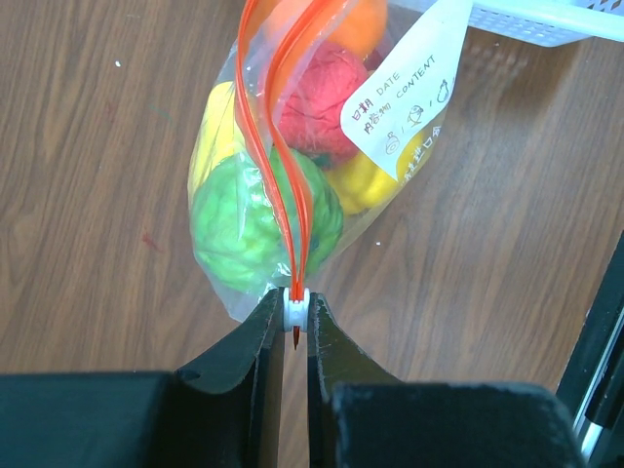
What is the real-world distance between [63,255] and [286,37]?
35.5 centimetres

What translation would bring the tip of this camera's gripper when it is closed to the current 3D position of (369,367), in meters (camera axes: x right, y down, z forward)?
(0.019, 0.003, -0.069)

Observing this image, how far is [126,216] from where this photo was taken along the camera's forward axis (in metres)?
0.378

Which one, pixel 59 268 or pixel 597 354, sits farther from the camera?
pixel 59 268

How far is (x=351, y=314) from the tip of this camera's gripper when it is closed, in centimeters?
21.8

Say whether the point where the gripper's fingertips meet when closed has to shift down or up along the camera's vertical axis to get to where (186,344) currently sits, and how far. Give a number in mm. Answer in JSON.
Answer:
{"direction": "down", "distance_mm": 82}

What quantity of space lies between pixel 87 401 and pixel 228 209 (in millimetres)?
139

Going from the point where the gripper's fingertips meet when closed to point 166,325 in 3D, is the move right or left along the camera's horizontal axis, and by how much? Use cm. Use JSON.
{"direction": "left", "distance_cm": 14.4}

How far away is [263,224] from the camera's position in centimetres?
16.1

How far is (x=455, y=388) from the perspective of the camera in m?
0.034

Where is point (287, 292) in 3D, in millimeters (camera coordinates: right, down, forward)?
(-12, 20, 141)

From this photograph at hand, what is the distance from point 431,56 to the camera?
0.625 ft

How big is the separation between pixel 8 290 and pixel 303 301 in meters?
0.416

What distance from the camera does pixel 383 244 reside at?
35.0cm

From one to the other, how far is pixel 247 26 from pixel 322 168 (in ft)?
0.241

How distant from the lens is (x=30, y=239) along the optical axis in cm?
39.1

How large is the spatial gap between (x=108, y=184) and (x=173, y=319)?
0.490 feet

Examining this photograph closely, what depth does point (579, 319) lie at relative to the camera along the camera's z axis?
1.096 ft

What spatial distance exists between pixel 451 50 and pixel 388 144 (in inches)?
2.22

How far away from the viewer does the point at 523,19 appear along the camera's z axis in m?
0.235

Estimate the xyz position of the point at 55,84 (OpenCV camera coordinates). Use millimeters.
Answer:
(-266, -155, 380)

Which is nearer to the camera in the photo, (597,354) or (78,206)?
(597,354)

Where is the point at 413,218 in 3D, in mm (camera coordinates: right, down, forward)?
(87, -17, 346)

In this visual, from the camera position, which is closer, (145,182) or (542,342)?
(542,342)

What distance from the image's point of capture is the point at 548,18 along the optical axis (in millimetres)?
229
